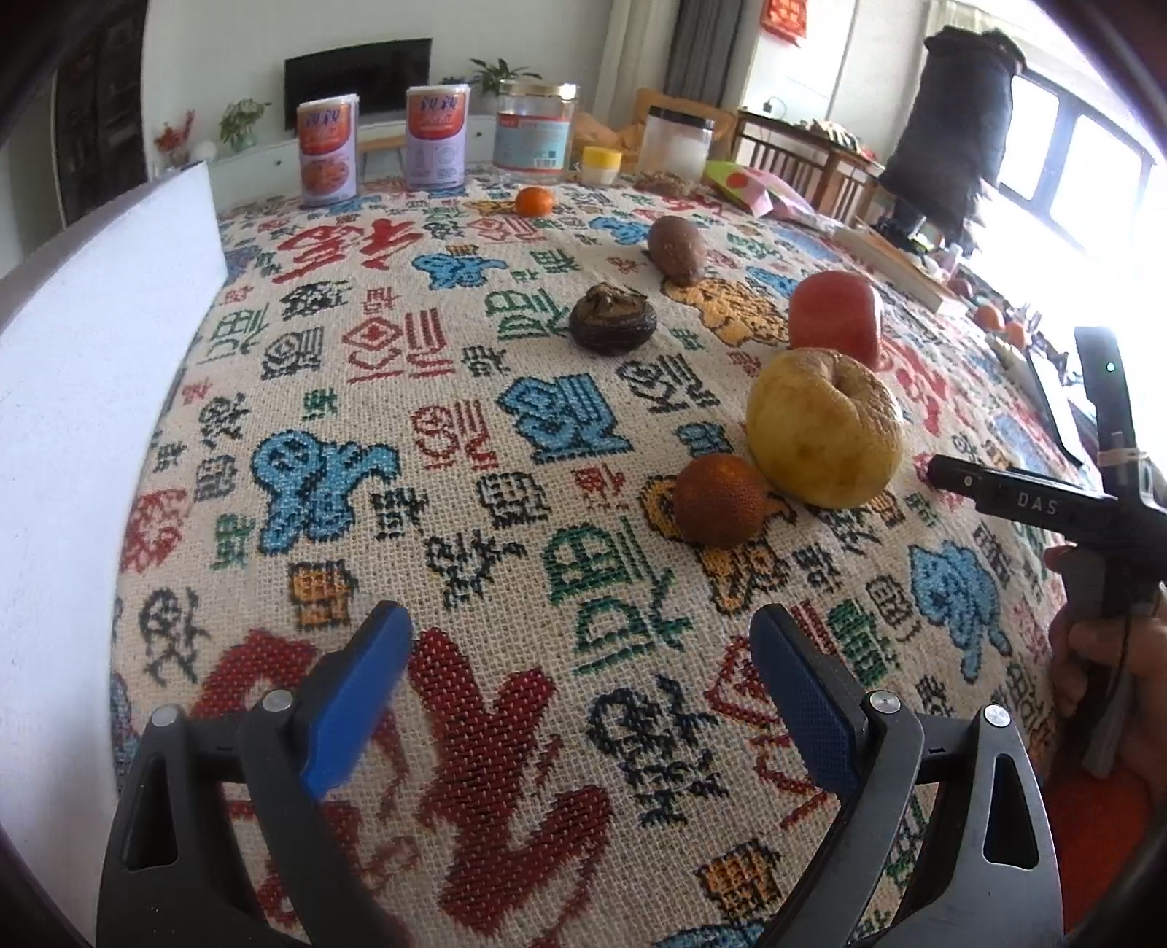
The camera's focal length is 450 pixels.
Is the dark brown fruit at (613, 321) more than 0.73 inches wide, edge to edge? (Y/N)
Answer: Y
Depth comparison between the small orange at (723, 504) and the dark brown fruit at (613, 321): which is farther?
Answer: the dark brown fruit
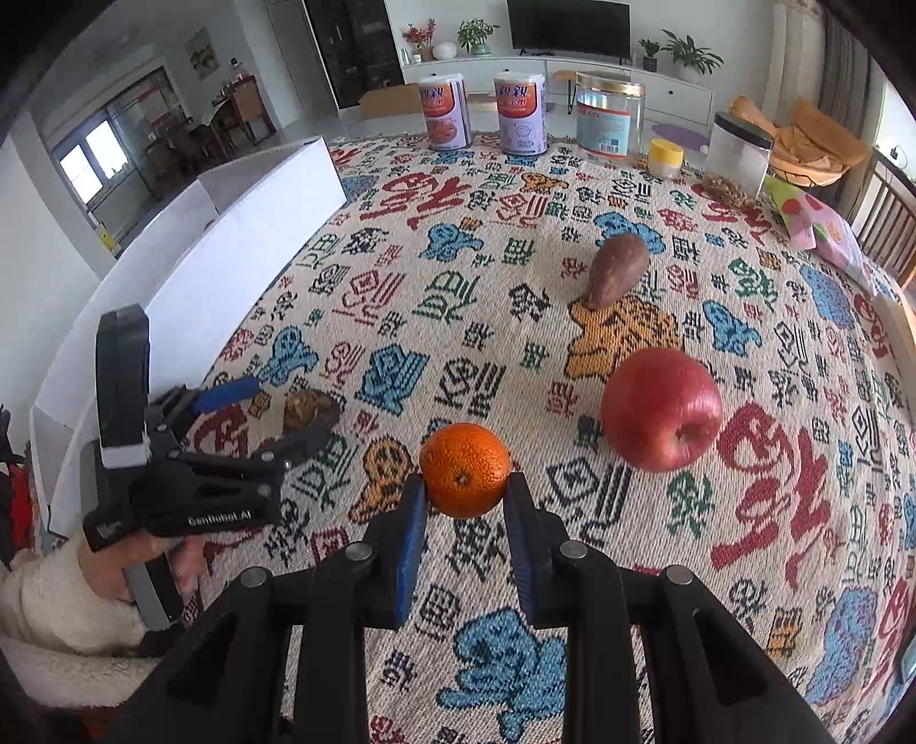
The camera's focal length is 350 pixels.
Is the small orange more than 0.5 inches wide, edge to edge? (Y/N)
Answer: Y
Depth comparison between the small orange and the red apple at (663, 401): which is farther?
Answer: the red apple
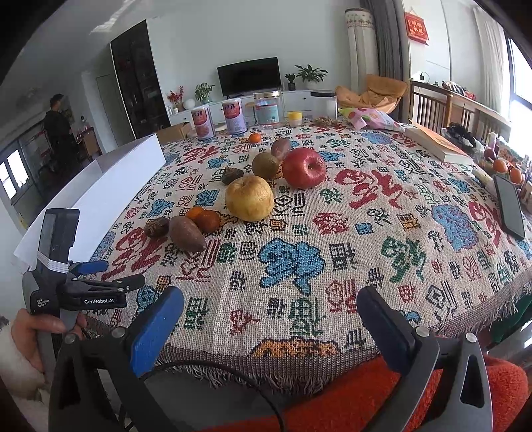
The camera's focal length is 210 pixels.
Is the red apple at (303, 165) more than 2 inches wide, edge to edge? (Y/N)
Answer: Y
